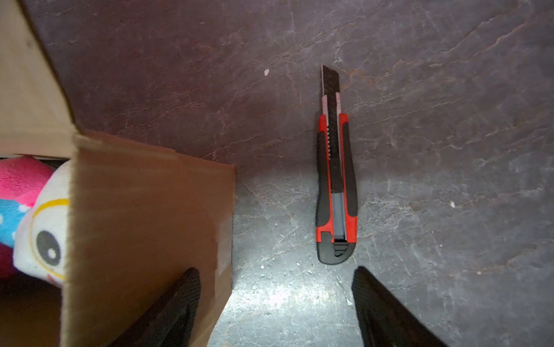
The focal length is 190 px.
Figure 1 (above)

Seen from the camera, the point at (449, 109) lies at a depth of 20.1 cm.
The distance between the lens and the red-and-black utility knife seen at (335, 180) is 19.3 cm.
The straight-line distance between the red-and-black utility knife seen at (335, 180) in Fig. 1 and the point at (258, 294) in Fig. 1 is 14.0 cm.
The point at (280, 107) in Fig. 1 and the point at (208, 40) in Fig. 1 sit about 11.6 cm from each other.
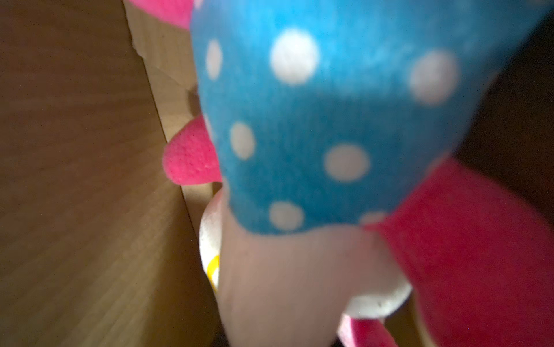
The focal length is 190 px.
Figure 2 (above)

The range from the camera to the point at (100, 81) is 8.2 cm.
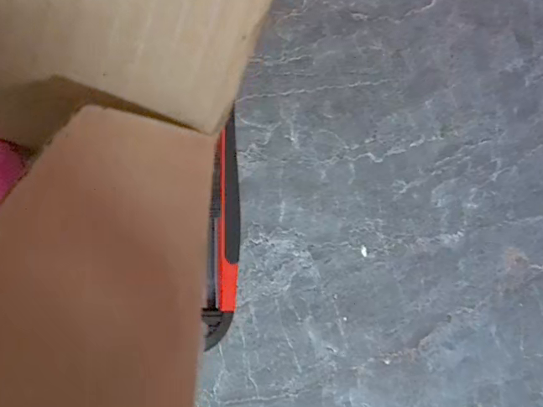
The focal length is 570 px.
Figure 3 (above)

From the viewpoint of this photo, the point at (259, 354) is 33.4 cm away.
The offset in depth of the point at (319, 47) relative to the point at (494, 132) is -8.7 cm.
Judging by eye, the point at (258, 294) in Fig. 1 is 20.9 cm from the camera.
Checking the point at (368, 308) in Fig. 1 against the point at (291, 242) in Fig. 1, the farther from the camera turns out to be the point at (291, 242) in Fig. 1.
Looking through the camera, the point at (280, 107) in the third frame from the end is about 21.8 cm away.
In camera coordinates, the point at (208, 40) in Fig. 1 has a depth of 23.1 cm.
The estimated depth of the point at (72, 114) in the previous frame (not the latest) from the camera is 7.1 cm.
